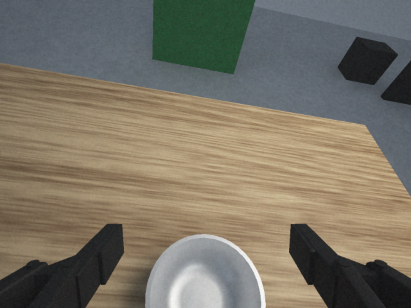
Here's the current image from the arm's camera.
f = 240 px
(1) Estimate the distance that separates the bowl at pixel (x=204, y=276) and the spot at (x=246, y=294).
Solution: about 3.6 centimeters
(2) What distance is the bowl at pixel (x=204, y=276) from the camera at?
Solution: about 19.6 centimeters
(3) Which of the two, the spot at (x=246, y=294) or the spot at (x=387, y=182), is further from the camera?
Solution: the spot at (x=387, y=182)
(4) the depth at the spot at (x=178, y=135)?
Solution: about 30.4 centimeters
